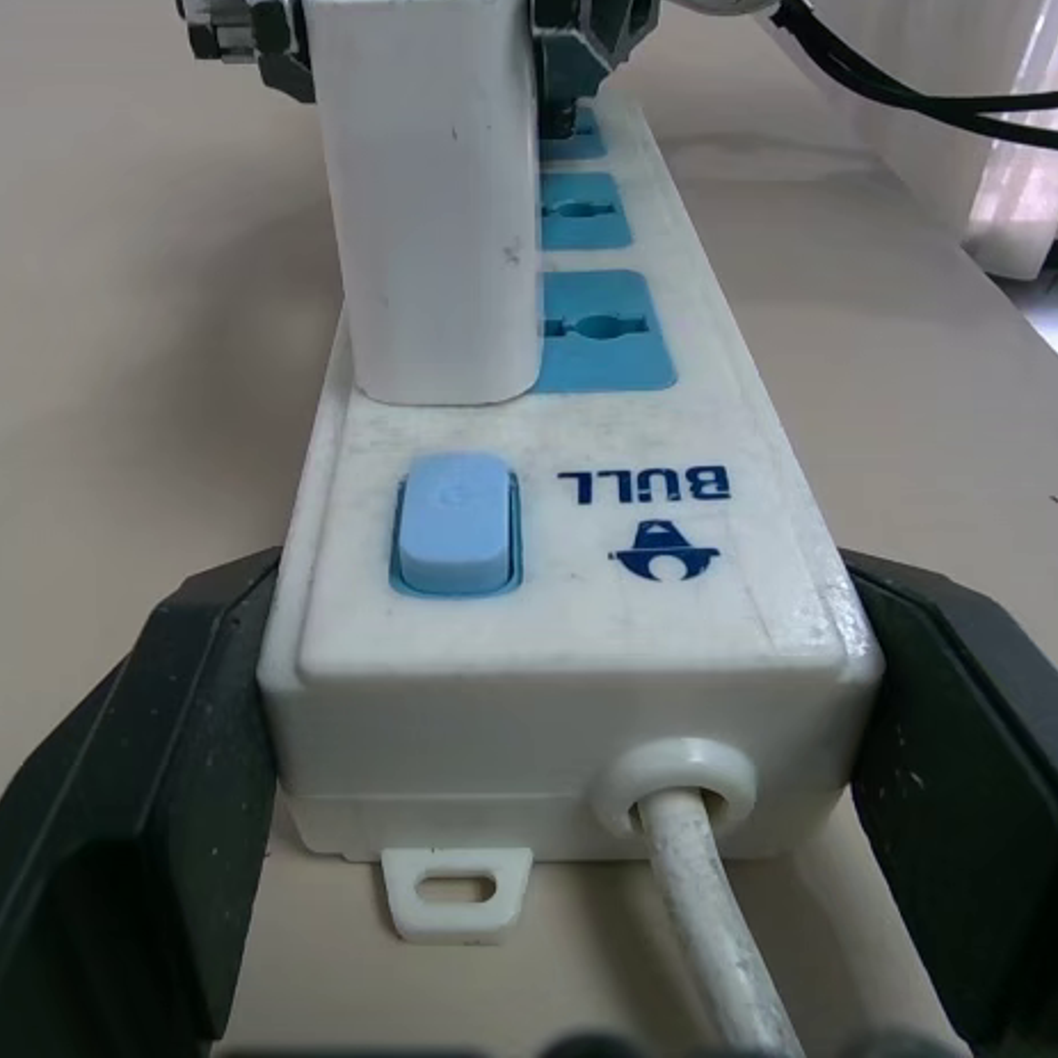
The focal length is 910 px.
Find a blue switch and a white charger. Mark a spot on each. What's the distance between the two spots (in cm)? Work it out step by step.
Blue switch: at (455, 529), depth ≈ 8.8 cm
White charger: at (428, 190), depth ≈ 9.4 cm
Gap in the image plane ≈ 3.6 cm
Depth gap = 9.4 − 8.8 = 0.6 cm
Straight-line distance = √(gap in the image plane² + depth gap²) = √(3.6² + 0.6²) = 3.6 cm
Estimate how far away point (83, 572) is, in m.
0.13
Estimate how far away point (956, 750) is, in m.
0.07
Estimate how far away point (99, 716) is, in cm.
6.9
